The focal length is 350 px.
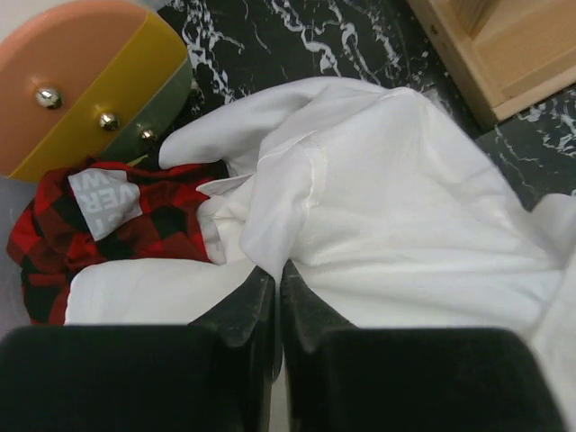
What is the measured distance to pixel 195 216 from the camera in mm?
320

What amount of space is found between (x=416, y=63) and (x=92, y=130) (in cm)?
39.0

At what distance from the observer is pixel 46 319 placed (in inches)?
12.66

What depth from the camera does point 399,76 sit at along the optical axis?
442mm

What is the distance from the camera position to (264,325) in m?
0.08

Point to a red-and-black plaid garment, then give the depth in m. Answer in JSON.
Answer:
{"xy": [108, 234], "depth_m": 0.324}

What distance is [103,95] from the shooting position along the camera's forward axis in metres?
0.35

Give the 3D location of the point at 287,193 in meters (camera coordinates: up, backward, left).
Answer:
(0.011, -0.154, -0.003)

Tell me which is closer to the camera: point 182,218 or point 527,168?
point 182,218

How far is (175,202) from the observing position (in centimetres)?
32.7

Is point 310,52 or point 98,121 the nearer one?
point 98,121

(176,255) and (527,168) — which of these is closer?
(176,255)

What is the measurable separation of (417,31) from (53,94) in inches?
16.17

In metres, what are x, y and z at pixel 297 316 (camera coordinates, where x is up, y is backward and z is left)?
(-0.023, -0.083, -0.004)

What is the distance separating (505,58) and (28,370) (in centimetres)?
51.8

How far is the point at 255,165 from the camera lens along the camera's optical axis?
1.094 feet

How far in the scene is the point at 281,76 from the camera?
47.3 cm

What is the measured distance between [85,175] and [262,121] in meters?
0.16
